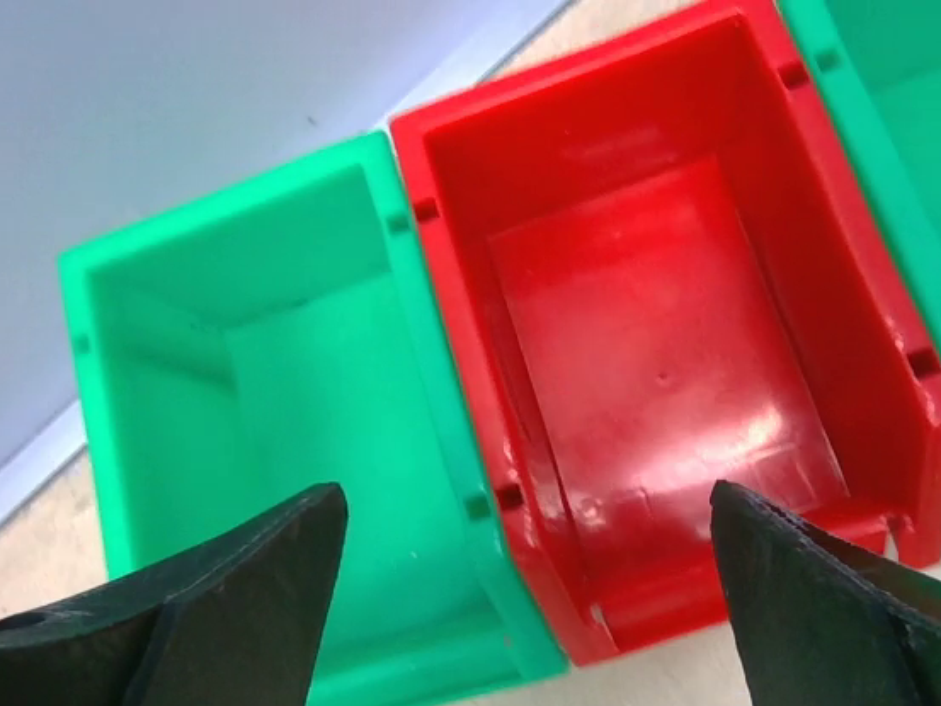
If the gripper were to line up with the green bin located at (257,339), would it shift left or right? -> Confirmed: left.
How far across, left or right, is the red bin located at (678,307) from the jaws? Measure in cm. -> Roughly 5.8 cm right for the red bin located at (678,307).
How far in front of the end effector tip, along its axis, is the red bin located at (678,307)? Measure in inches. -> It's 4.6 in.
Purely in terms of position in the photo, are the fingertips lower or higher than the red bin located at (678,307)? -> The fingertips are lower in the photo.
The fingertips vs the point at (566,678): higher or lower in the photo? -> The fingertips are higher in the photo.
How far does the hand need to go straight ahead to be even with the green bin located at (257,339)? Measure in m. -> Approximately 0.125 m.
